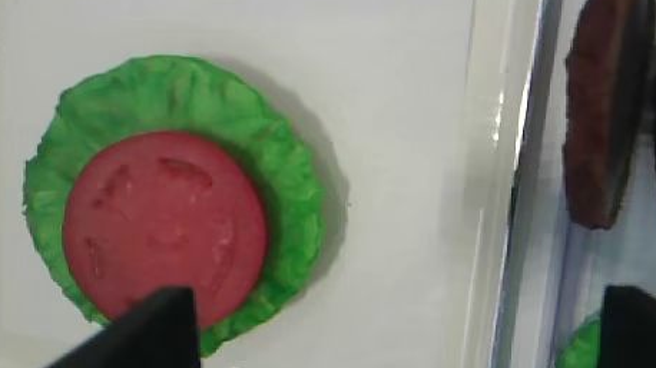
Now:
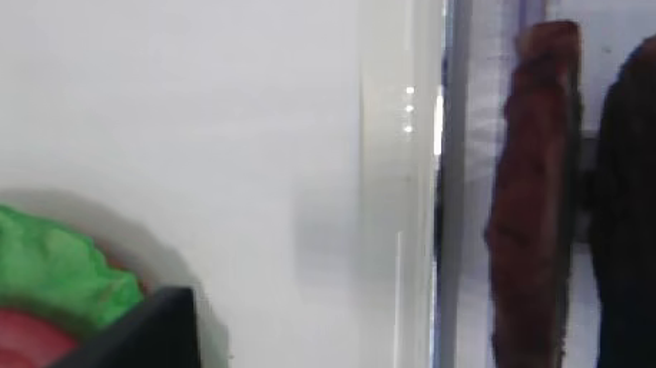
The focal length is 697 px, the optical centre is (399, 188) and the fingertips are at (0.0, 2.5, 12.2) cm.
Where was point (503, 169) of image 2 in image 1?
[585, 12]
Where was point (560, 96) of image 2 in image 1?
out of view
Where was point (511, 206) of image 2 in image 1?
[588, 35]
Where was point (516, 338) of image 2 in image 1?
[581, 140]
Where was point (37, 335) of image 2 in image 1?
[213, 157]
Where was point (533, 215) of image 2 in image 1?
[604, 40]
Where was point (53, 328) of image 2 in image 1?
[224, 154]
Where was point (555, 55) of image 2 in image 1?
out of view
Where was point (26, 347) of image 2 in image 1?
[204, 164]
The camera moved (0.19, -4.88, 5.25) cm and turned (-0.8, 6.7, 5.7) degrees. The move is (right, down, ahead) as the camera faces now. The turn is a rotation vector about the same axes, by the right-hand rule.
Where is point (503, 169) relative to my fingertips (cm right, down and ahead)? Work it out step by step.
In image 1: (585, 12)
Lens distortion: small
With the camera's turn undone = (585, 12) rotated by (0.8, -6.7, -5.7) degrees = (482, -8)
Parallax in y = -8 − 169 = -177 px
Pixels from centre = -8 − 188 = -196 px
Depth = (focal length × move down − pixels from centre × move ahead) ÷ parallax = (697 × (-4.88) − (-196) × 5.25) ÷ (-177) = (-3401.36 − (-1029)) ÷ (-177) = -2372.36 ÷ (-177) = 13.4 cm
Right of the camera = (x − centre x) × depth ÷ focal length = (503 − 399) × 13.4 ÷ 697 = 2.0 cm
Down from the camera = (y − centre y) × depth ÷ focal length = (169 − 188) × 13.4 ÷ 697 = -0.4 cm
Offset = (right, down, depth) − fingertips = (2.0, -0.4, 13.4) − (0.0, 2.5, 12.2) = (2.0, -2.9, 1.2) cm
Between the fingers? no
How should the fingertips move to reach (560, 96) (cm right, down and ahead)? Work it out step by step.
In image 1: out of view, so can't triangulate
Depth ≈ 14.0 cm
Right of the camera = (x − centre x) × depth ÷ focal length = (560 − 399) × 14.0 ÷ 697 = 3.2 cm
Down from the camera = (y − centre y) × depth ÷ focal length = (96 − 188) × 14.0 ÷ 697 = -1.8 cm
Offset = (right, down, depth) − fingertips = (3.2, -1.8, 14.0) − (0.0, 2.5, 12.2) = (3.2, -4.3, 1.8) cm
Between the fingers? no
